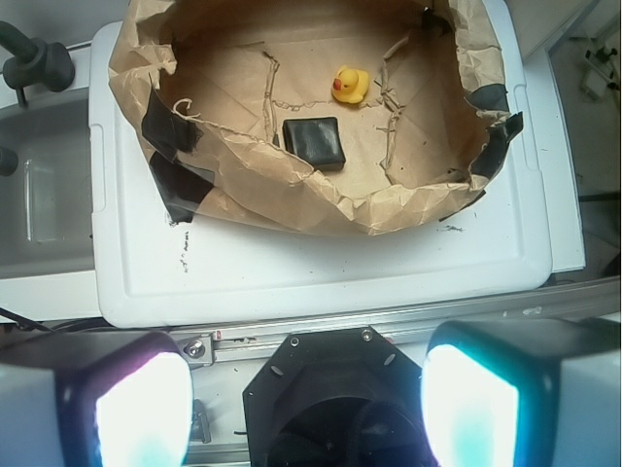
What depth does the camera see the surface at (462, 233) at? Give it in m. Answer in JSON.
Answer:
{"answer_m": 0.272}
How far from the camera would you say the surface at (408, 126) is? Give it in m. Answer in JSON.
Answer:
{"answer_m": 0.279}
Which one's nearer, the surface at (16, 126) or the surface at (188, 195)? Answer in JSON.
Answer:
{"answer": "surface at (188, 195)"}
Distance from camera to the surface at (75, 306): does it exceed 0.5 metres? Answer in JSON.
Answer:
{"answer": false}
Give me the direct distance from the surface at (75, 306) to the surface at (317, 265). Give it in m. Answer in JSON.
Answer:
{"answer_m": 0.223}
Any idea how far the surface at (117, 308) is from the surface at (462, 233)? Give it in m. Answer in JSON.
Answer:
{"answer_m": 0.307}
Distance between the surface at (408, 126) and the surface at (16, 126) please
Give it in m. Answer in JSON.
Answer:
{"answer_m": 0.386}
